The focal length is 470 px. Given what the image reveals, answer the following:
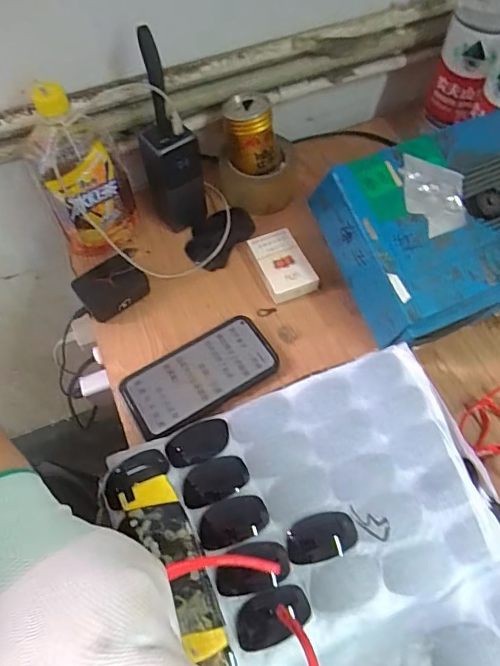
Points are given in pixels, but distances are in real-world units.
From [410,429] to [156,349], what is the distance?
0.285 m

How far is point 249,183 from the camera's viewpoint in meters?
0.598

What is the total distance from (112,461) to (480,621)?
300mm

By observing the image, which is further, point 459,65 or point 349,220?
point 459,65

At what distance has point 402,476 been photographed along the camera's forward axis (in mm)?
384

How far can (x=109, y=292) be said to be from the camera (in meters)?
0.549

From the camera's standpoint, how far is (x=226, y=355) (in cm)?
51.4

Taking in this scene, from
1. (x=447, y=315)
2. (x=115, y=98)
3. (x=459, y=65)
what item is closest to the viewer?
(x=447, y=315)

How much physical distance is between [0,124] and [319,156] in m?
0.421

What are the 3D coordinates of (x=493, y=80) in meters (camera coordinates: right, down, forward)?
(0.288, -0.299, 0.553)

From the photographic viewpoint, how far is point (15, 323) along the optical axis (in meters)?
0.789

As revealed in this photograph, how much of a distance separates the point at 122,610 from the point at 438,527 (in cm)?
27.6

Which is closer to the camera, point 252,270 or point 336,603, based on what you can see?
point 336,603

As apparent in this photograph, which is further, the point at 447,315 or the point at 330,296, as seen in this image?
the point at 330,296

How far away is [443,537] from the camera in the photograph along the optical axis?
36.1 cm

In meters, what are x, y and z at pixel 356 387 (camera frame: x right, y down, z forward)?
(0.095, 0.049, 0.419)

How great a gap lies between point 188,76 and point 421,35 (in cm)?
33.7

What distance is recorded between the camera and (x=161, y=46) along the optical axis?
56.9 cm

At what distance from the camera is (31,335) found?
82.3 centimetres

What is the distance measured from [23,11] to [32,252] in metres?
0.321

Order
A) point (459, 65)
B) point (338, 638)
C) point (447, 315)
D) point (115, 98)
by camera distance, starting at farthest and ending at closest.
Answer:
point (459, 65) → point (115, 98) → point (447, 315) → point (338, 638)

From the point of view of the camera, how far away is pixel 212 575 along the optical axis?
0.341 m

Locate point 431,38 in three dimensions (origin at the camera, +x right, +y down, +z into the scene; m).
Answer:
(0.253, -0.412, 0.653)
